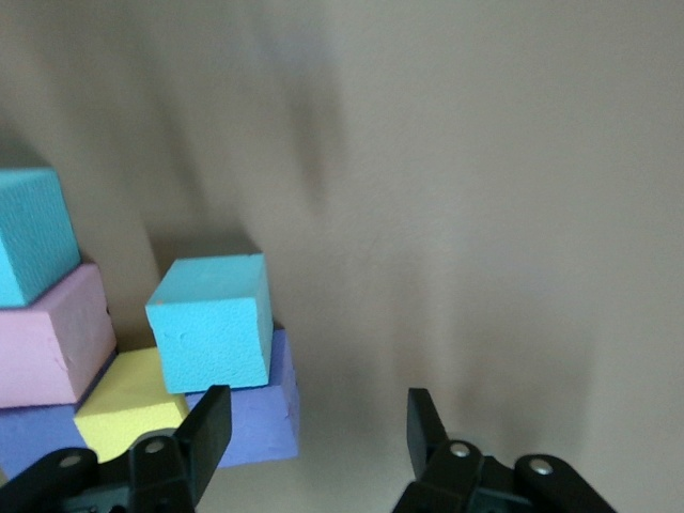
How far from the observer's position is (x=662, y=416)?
367mm

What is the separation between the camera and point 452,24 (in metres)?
0.231

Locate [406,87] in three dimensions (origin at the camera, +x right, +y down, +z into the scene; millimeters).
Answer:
(36, -102, 242)

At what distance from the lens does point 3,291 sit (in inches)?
8.13

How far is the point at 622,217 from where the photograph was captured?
11.31 inches

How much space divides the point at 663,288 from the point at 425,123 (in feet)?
0.751

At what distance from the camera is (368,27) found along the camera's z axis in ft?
0.747

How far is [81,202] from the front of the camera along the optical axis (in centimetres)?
25.0

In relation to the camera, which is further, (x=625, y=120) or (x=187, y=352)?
(x=625, y=120)

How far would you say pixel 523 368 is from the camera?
332 millimetres

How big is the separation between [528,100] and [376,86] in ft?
0.309

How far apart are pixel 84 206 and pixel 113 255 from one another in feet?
0.113

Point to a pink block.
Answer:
(48, 337)

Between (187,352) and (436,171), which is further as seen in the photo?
(436,171)

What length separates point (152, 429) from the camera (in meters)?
0.238

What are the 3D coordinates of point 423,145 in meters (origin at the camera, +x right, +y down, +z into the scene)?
(0.048, -0.071, 0.256)

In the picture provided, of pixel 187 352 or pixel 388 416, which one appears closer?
pixel 187 352

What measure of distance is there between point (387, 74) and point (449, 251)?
0.399 ft

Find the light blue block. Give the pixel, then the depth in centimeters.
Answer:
[211,324], 21.2 centimeters
